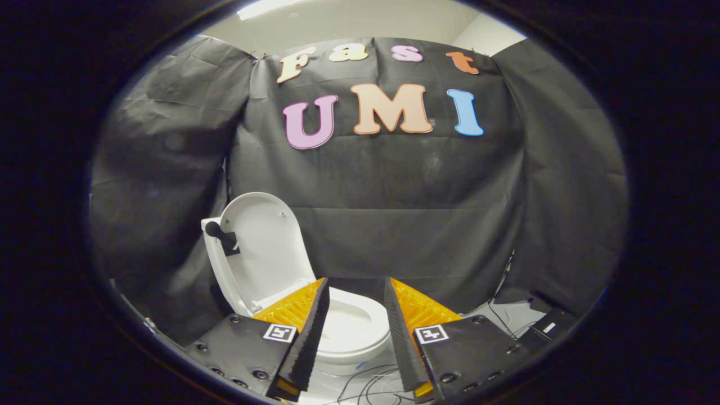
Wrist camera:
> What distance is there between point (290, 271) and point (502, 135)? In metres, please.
approximately 1.155 m
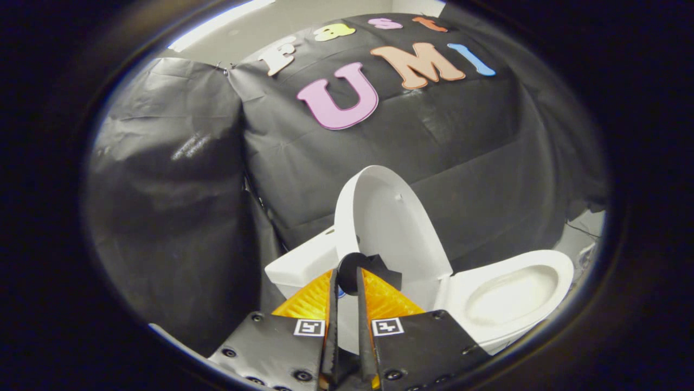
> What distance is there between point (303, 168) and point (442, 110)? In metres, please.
approximately 0.608 m
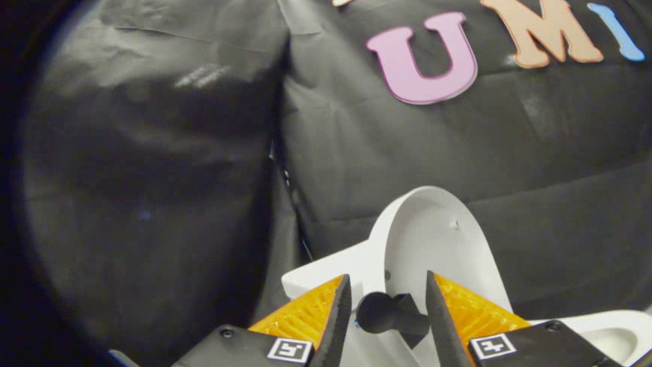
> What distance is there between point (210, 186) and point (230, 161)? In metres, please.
approximately 0.100 m
